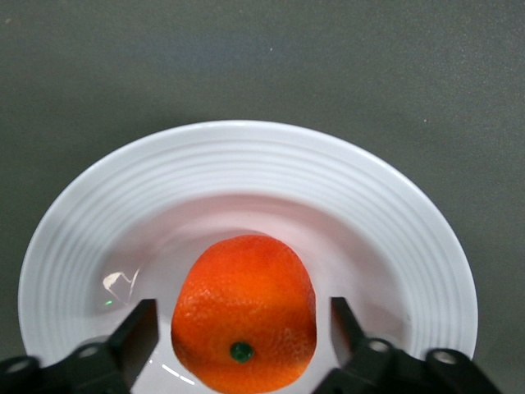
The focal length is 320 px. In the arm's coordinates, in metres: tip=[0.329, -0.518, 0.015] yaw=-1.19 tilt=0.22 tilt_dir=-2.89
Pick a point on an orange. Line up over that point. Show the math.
Orange: pixel (243, 322)
Going straight down, the gripper lands at: (245, 320)
Error right in the picture ≈ 0.004 m
Error up in the picture ≈ 0.028 m
Picture right, in the arm's axes = (cos(yaw), sin(yaw)) = (cos(-1.19), sin(-1.19)) = (0.372, -0.928)
Picture up, in the arm's axes = (-sin(yaw), cos(yaw)) = (0.928, 0.372)
Move = error right × picture right + error up × picture up = 0.004 × (0.372, -0.928) + 0.028 × (0.928, 0.372) = (0.027, 0.007) m
Goal = tip + move = (0.329, -0.518) + (0.027, 0.007) = (0.356, -0.511) m
Length of the move = √(0.027² + 0.007²) = 0.028 m
Lined up before moving (within 0.02 m)? 0.028 ≥ 0.02, so no
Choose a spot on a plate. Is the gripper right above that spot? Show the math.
Plate: pixel (119, 240)
Going straight down, the gripper lands at: (245, 320)
Error right in the picture ≈ -0.058 m
Error up in the picture ≈ 0.047 m
Picture right, in the arm's axes = (cos(yaw), sin(yaw)) = (cos(-1.19), sin(-1.19)) = (0.372, -0.928)
Picture up, in the arm's axes = (-sin(yaw), cos(yaw)) = (0.928, 0.372)
Move = error right × picture right + error up × picture up = -0.058 × (0.372, -0.928) + 0.047 × (0.928, 0.372) = (0.022, 0.071) m
Goal = tip + move = (0.329, -0.518) + (0.022, 0.071) = (0.351, -0.447) m
Length of the move = √(0.022² + 0.071²) = 0.074 m
Lined up (within 0.02 m)? 0.074 ≥ 0.02, so no
